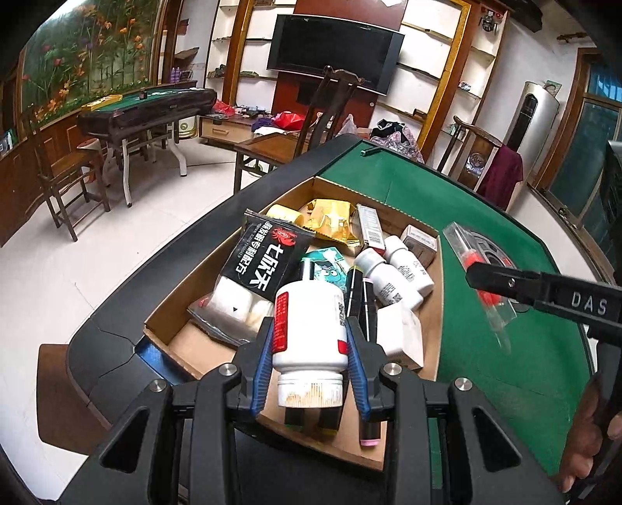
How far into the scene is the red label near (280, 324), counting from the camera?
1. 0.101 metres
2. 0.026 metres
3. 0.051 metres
1. 0.101 metres

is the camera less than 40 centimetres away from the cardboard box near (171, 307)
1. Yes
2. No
1. Yes

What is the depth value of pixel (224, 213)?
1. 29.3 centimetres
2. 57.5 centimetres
1. 29.3 centimetres

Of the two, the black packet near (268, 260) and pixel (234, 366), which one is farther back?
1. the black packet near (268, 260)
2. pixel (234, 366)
1. the black packet near (268, 260)

